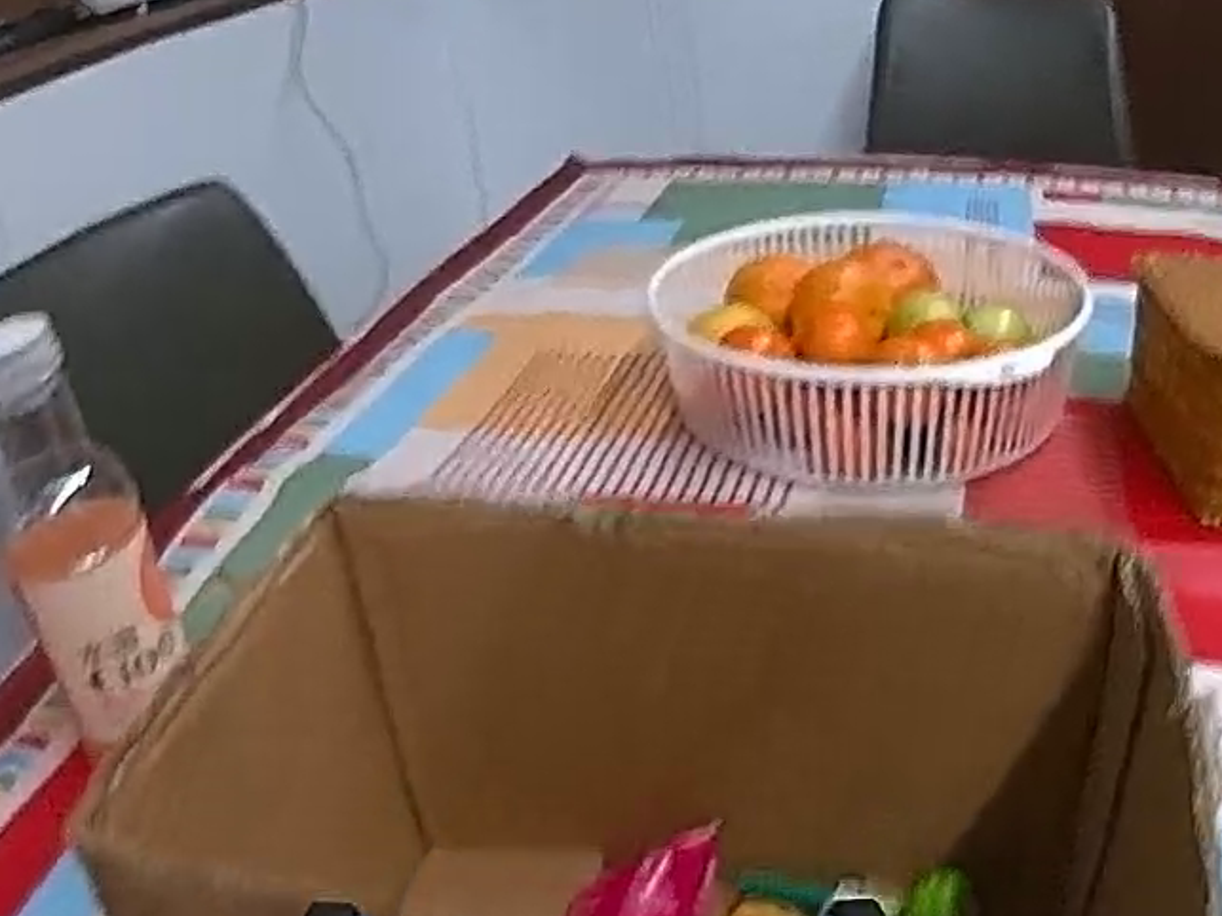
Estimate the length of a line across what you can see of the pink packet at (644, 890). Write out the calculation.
Real size ≈ 4.7 cm
Edges: (573, 897), (723, 884)
Apparent size = √((723 − 573)² + (897 − 884)²) = 151 px
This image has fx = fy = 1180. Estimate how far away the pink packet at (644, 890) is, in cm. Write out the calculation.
Distance from the camera = focal length × real size / apparent size = 1180 × 4.7 / 151 = 36.7 cm
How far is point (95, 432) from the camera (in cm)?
89.1
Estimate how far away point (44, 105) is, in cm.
109.8
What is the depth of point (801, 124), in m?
1.90
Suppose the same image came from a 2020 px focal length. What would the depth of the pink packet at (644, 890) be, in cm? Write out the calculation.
Distance from the camera = focal length × real size / apparent size = 2020 × 4.7 / 151 = 62.9 cm
